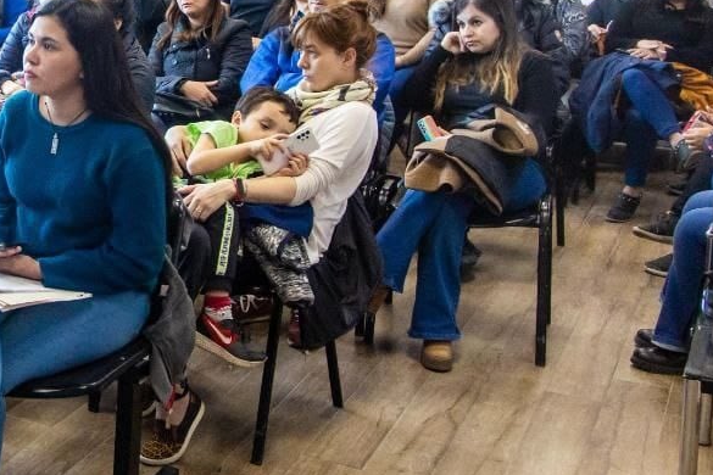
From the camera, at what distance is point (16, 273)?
7.76ft

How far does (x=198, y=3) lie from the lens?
441 centimetres

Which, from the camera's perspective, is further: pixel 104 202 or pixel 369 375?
pixel 369 375

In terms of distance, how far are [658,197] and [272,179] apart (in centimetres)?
320

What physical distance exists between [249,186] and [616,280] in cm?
197

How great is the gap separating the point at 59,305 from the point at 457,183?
4.61ft

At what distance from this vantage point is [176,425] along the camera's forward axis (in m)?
2.85

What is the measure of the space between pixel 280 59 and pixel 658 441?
1.63m

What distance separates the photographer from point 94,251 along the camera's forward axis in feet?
7.76

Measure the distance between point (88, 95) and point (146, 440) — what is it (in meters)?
0.90

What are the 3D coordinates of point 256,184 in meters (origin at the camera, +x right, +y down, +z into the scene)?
(-0.24, -0.13, 2.89)

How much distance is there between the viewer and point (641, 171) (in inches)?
212

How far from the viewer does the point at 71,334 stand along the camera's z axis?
7.56 feet

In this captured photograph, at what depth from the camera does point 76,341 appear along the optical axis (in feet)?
7.55

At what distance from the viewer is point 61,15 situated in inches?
91.6

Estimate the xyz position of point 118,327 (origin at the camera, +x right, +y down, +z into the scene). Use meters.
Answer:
(-0.47, 0.18, 2.36)

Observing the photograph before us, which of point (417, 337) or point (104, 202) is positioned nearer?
point (104, 202)

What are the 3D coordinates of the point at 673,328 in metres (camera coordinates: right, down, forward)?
(0.90, 0.26, 3.56)

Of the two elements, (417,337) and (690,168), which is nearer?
(417,337)

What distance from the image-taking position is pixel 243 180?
2.90 meters

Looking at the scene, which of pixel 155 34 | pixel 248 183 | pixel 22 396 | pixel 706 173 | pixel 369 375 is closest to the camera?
pixel 22 396

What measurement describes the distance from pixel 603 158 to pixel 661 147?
11.6 inches

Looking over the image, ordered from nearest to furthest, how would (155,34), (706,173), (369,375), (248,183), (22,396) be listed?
1. (22,396)
2. (248,183)
3. (369,375)
4. (706,173)
5. (155,34)
